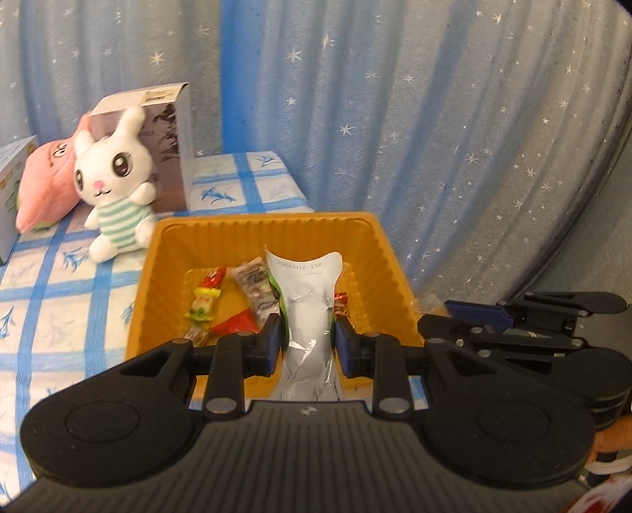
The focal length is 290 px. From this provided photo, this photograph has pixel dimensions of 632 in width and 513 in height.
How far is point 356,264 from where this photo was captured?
383mm

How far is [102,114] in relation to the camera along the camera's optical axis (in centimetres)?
30.2

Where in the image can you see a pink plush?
(43, 185)

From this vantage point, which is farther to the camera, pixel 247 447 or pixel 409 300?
pixel 409 300

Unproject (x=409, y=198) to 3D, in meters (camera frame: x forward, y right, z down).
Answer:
(0.768, 0.275, -0.142)

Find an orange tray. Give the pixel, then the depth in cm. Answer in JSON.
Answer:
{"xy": [260, 233], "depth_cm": 35.2}

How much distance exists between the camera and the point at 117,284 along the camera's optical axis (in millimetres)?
326

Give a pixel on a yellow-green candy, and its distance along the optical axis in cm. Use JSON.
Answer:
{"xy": [204, 304], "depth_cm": 31.2}

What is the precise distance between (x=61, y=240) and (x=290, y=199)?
0.409m

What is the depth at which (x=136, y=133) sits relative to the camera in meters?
0.315

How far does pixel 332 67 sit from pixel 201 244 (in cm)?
41.0

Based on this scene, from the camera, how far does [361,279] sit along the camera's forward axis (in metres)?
0.369

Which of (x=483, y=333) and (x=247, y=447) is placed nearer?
(x=247, y=447)

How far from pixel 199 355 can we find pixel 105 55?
0.711 meters

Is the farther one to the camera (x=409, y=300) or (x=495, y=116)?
(x=495, y=116)

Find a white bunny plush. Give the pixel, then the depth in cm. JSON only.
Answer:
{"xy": [114, 185], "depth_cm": 30.0}

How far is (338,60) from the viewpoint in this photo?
1.576 feet

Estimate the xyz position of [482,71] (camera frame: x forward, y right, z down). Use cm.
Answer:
(51.5, 41.2, -42.3)

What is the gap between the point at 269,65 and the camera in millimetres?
512

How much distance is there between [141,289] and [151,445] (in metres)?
0.247

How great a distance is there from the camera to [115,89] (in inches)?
19.29
